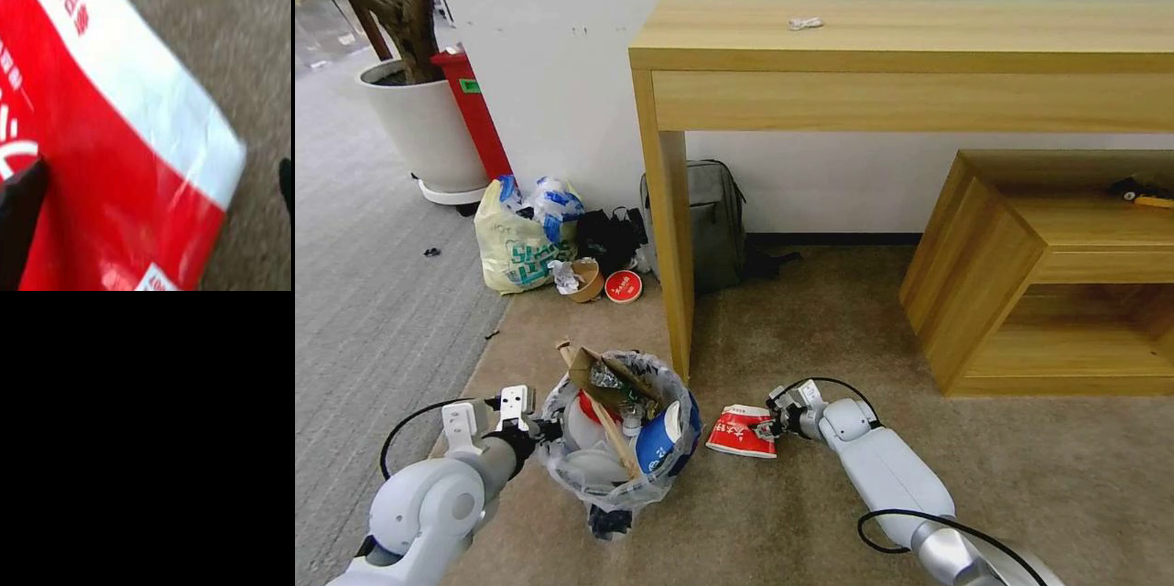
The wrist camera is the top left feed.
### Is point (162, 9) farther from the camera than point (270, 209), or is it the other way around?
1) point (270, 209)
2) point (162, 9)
2)

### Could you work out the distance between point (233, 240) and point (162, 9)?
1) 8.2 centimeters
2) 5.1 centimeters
1)

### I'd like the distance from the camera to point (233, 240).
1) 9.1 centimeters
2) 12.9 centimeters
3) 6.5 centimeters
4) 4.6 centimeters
2)

